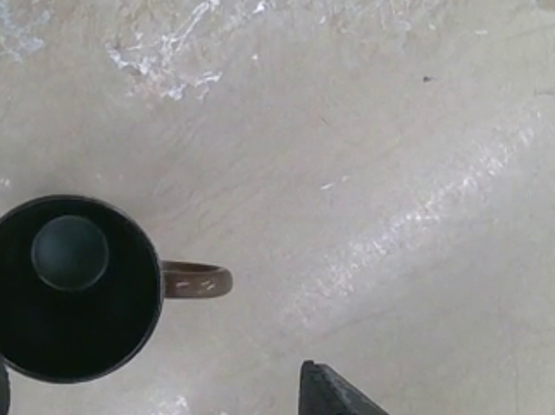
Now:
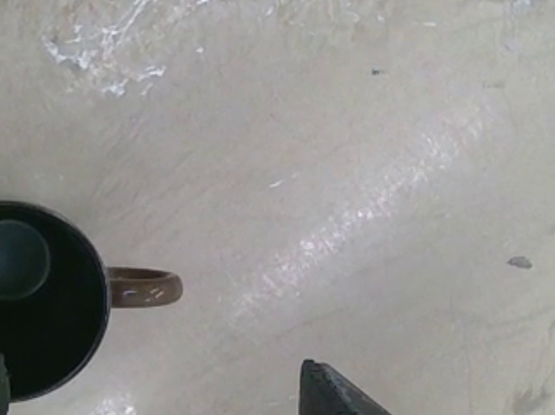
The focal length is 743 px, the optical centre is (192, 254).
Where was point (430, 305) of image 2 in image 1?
[477, 308]
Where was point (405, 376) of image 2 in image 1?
[452, 378]
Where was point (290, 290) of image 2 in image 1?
[338, 289]
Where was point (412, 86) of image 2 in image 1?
[463, 93]
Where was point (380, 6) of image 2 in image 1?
[431, 14]
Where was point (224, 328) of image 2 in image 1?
[273, 324]
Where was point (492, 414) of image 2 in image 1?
out of view
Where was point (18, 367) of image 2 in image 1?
[76, 351]
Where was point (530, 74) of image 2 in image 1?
out of view
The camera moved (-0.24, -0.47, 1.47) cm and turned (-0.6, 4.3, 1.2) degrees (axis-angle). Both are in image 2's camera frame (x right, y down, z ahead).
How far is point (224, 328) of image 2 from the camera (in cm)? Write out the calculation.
Match in image 1: (273, 324)
Lens distortion: small
With the camera's turn undone = (273, 324) rotated by (0.6, -4.3, -1.2) degrees = (218, 315)
Parallax in y = 315 − 328 = -13 px
Pixels from centre = 315 − 254 = 61 px
Depth = (focal length × move down − pixels from centre × move ahead) ÷ parallax = (743 × (-0.47) − 61 × 1.47) ÷ (-13) = (-349.21 − 89.67) ÷ (-13) = -438.88 ÷ (-13) = 33.8 cm
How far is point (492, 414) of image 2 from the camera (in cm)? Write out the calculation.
Match in image 1: out of view, so can't triangulate
Estimated depth ≈ 38.9 cm
